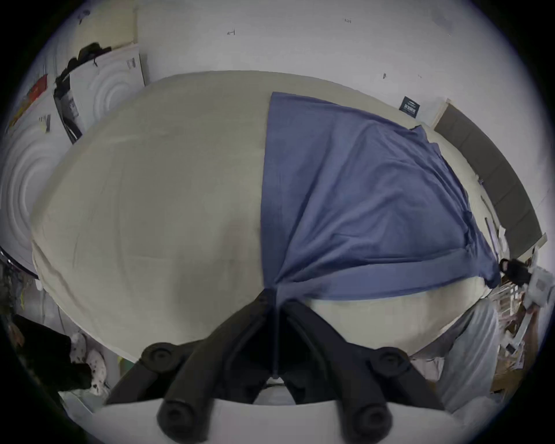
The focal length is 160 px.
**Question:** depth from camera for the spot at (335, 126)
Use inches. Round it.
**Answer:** 11 in

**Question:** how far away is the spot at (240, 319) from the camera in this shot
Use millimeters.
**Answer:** 73 mm

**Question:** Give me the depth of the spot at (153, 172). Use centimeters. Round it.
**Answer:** 17 cm

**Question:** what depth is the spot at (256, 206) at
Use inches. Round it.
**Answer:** 7 in

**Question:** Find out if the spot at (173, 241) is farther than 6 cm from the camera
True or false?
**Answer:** True

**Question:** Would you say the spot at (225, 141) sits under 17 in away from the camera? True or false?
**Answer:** True

